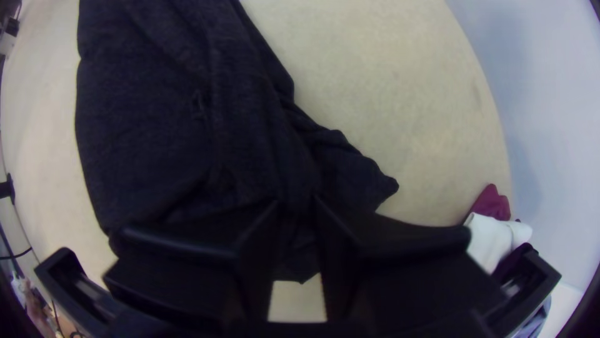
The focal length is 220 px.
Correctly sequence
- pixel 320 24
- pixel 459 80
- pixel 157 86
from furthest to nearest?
pixel 459 80 → pixel 320 24 → pixel 157 86

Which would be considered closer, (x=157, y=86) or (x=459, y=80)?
(x=157, y=86)

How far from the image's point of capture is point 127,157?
0.127 metres

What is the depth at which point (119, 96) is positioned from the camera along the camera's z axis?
12.0 centimetres

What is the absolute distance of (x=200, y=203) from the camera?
0.137m

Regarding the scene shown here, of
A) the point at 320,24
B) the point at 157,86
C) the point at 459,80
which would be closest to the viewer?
the point at 157,86

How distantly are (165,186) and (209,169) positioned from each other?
0.040m

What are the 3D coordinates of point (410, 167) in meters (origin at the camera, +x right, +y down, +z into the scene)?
(0.097, 0.021, 0.172)

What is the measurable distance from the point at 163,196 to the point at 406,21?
0.262m

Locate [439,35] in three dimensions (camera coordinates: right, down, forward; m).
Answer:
(0.150, -0.116, 0.175)

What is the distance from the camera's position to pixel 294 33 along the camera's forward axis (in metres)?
0.150

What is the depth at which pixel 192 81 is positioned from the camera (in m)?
0.132

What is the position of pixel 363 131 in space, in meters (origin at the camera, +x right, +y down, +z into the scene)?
(0.049, -0.010, 0.162)

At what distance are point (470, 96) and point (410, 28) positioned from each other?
10.6 centimetres

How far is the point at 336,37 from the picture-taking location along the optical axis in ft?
0.512

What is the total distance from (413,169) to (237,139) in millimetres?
149

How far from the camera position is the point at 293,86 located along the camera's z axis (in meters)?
0.147

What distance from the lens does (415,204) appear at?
17.5cm

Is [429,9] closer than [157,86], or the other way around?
[157,86]

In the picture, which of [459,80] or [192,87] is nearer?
[192,87]

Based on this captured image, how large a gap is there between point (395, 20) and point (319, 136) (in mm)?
137

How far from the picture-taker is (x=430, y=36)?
173mm

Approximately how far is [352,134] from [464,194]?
16.4 cm
